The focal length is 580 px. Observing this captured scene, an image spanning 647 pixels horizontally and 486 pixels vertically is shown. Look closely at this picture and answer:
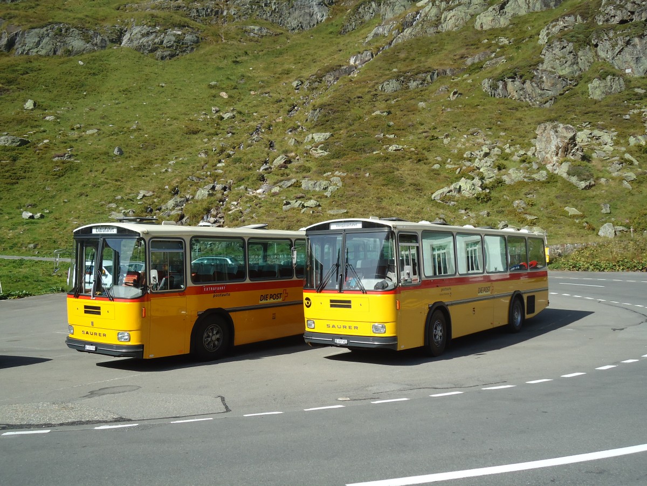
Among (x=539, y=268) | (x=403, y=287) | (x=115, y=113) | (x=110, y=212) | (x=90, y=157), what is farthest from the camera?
(x=115, y=113)

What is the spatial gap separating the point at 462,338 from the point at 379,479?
35.9 feet

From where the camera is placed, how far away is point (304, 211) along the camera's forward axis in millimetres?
46688

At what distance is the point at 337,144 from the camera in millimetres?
60781

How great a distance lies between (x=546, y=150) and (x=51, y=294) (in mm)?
43642

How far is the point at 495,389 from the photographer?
9180 millimetres

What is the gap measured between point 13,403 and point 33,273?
78.5 ft

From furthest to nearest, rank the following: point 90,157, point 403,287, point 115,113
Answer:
point 115,113 > point 90,157 > point 403,287

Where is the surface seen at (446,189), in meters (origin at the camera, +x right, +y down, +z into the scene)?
(10.45, -4.52, 49.50)

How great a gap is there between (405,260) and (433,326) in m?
1.71

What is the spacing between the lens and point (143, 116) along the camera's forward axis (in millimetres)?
75625

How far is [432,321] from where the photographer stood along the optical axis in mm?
12133

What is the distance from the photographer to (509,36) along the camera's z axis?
260ft

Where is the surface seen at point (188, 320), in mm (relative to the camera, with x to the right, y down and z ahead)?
(-2749, 1575, 11828)

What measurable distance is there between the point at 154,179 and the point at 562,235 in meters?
39.5

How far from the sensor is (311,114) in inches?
2766

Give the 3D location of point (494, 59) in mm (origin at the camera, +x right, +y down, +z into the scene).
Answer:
(21814, -23394, 74062)

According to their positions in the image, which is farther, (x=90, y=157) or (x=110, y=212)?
(x=90, y=157)

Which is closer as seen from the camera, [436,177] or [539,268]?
[539,268]

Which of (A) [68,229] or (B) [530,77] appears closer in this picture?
(A) [68,229]

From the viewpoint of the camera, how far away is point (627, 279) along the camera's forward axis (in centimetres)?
3000

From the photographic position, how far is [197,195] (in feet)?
177

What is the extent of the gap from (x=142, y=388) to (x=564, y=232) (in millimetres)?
39068
